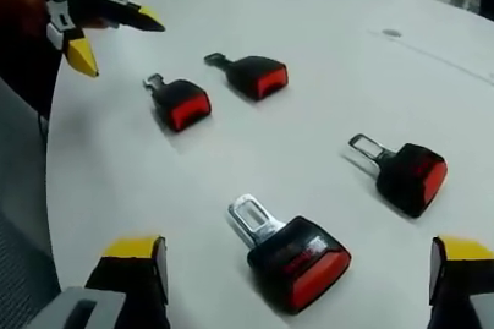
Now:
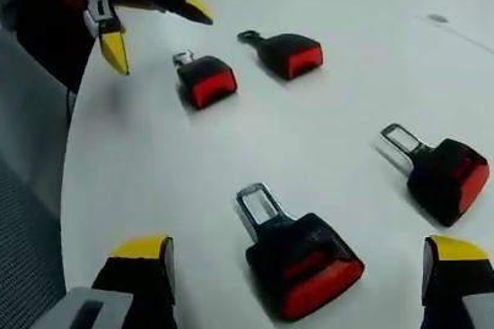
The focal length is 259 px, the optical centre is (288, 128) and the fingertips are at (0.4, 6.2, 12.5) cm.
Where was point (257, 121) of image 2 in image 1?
[232, 140]
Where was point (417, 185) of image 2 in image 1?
[384, 185]
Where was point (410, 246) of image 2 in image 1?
[388, 237]
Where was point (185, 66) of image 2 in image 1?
[158, 90]
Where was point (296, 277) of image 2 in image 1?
[294, 271]
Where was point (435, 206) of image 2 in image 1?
[403, 201]
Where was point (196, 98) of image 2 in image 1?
[174, 121]
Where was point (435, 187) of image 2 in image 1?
[401, 186]
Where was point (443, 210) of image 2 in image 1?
[410, 205]
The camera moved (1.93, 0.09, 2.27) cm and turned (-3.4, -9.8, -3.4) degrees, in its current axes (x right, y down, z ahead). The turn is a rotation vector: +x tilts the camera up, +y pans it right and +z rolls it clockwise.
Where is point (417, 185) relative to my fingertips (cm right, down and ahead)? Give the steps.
Same point in image 1: (384, 185)
Lens distortion: too large to triangulate
Depth by eye ≈ 16.0 cm
Right of the camera ≈ 8.9 cm
Down from the camera ≈ 3.9 cm
Offset = (right, down, depth) − fingertips = (8.9, 3.9, 16.0) − (0.4, 6.2, 12.5) = (8.5, -2.3, 3.5) cm
Would the fingertips close on that exact spot? no
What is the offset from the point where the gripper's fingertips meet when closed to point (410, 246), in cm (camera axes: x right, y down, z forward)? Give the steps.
Same point in image 1: (388, 237)
Lens distortion: too large to triangulate
Depth by eye ≈ 14.4 cm
Right of the camera ≈ 8.0 cm
Down from the camera ≈ 7.7 cm
Offset = (right, down, depth) − fingertips = (8.0, 7.7, 14.4) − (0.4, 6.2, 12.5) = (7.6, 1.5, 1.9) cm
Would the fingertips close on that exact spot? no
